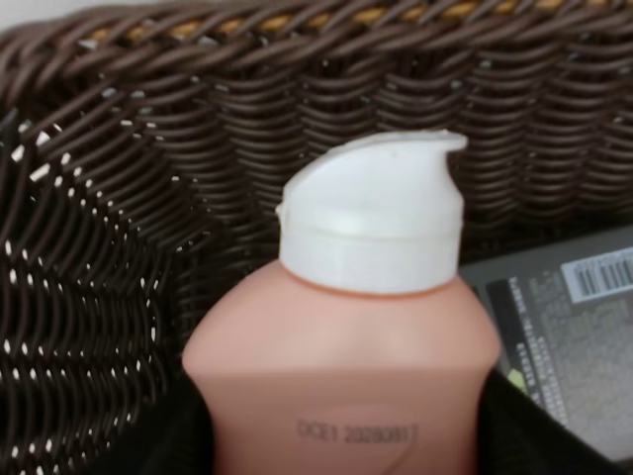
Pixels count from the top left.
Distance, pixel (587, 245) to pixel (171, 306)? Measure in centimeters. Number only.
13.8
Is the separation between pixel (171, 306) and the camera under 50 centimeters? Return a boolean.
True
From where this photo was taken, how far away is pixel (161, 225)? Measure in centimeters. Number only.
20.1
